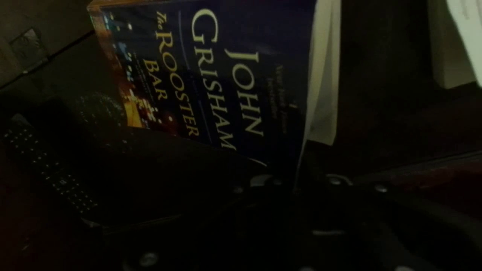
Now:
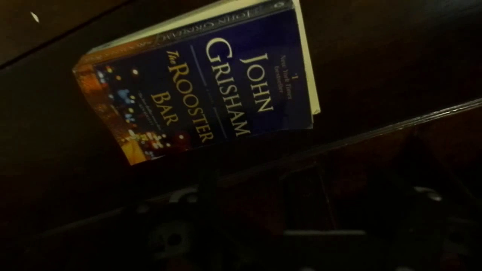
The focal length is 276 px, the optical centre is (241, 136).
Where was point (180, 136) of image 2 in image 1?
moved
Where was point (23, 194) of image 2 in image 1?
[198, 155]
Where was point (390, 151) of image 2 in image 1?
out of view
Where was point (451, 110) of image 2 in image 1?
out of view
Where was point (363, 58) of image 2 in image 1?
out of view
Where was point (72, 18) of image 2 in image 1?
out of view
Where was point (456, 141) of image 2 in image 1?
out of view
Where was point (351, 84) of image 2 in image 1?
out of view
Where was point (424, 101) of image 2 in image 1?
out of view
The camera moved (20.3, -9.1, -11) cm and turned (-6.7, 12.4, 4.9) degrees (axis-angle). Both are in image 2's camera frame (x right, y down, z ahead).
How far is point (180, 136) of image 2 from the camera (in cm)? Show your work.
In image 1: it moved, so can't triangulate
Depth ≈ 28.3 cm
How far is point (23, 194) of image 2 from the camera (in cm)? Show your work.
In image 1: (198, 155)
Lens distortion: small
Corrected for the turn = (198, 155) rotated by (6.7, -12.4, -4.9) degrees = (134, 129)
Parallax in x = 134 − 23 = 111 px
Pixels from centre = 134 − 241 = -107 px
Depth = (focal length × move right − pixels from centre × move ahead) / parallax = (276 × 20.3 − (-107) × (-11)) / 111 = (5602.8 − 1177) / 111 = 4425.8 / 111 = 39.9 cm
